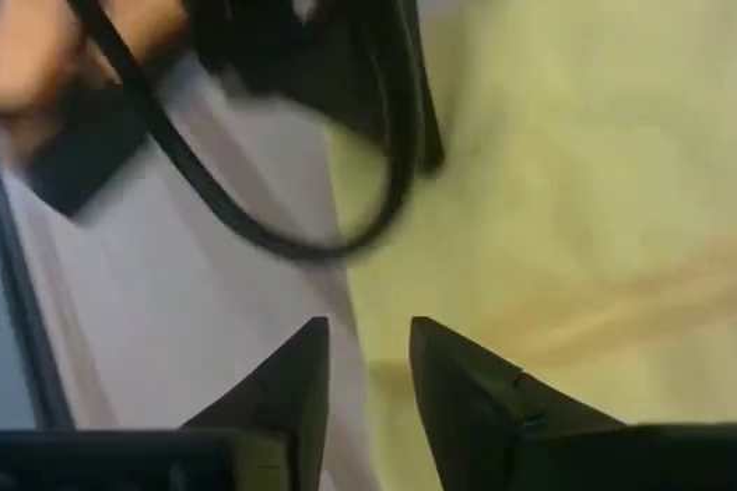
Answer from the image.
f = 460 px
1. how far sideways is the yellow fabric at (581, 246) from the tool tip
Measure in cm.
Maybe 7.1 cm right.
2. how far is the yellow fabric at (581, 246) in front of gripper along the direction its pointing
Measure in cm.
4.2 cm forward.
